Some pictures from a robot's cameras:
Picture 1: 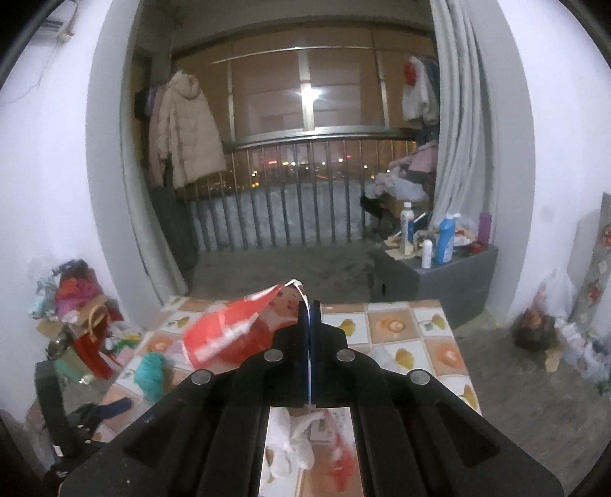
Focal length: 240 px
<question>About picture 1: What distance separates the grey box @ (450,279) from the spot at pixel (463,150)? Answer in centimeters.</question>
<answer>63</answer>
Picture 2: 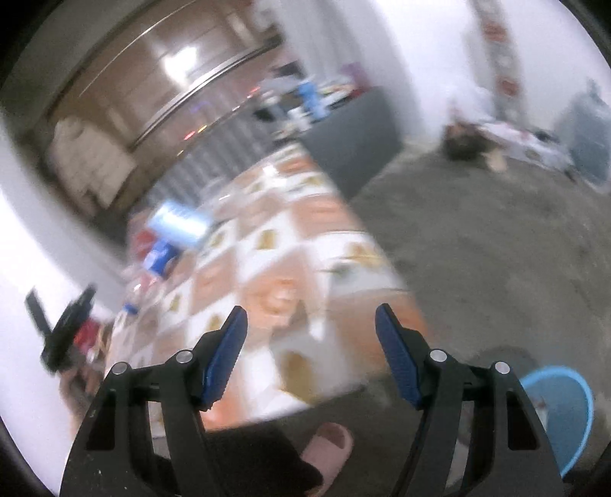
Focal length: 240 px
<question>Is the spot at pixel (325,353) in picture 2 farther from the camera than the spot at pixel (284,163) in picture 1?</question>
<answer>No</answer>
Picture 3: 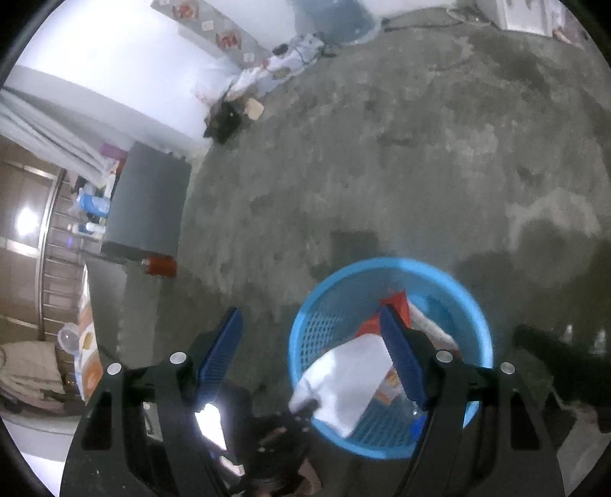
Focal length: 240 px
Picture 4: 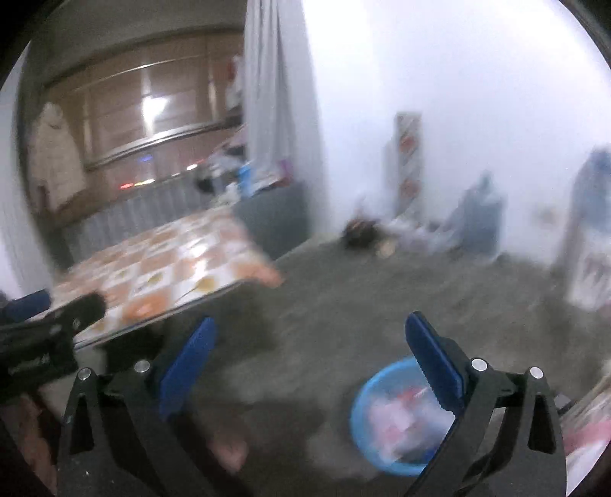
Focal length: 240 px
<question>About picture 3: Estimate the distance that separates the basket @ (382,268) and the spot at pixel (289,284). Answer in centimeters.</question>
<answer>26</answer>
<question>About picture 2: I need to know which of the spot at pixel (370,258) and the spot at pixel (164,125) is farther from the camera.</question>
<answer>spot at pixel (164,125)</answer>
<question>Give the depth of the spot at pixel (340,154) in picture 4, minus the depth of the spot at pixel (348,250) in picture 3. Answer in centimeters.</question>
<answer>91</answer>
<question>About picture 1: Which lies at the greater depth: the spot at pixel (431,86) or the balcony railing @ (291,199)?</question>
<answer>balcony railing @ (291,199)</answer>
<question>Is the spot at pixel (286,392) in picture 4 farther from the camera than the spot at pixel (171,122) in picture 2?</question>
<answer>No</answer>
